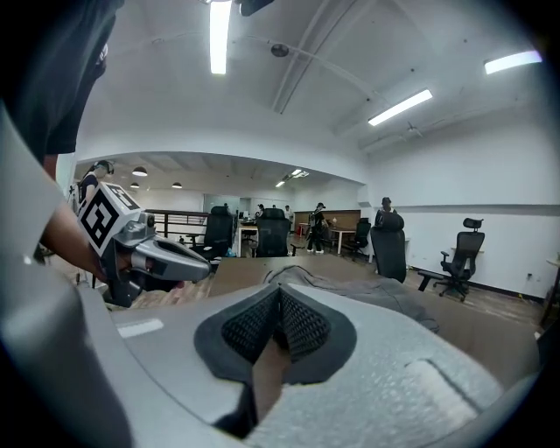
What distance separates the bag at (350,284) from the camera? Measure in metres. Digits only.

0.409

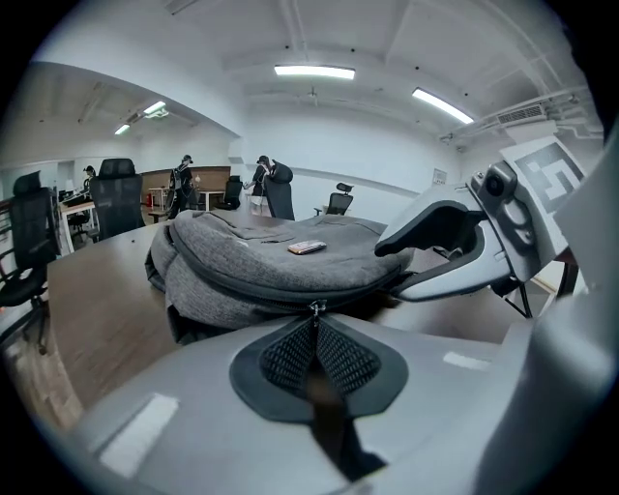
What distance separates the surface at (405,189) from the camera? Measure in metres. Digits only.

3.008

